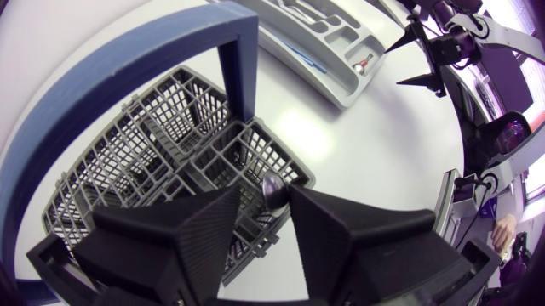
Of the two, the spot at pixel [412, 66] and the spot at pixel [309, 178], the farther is the spot at pixel [412, 66].
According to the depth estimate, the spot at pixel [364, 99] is 33.0 cm from the camera.
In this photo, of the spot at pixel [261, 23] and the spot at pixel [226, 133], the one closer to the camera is the spot at pixel [226, 133].
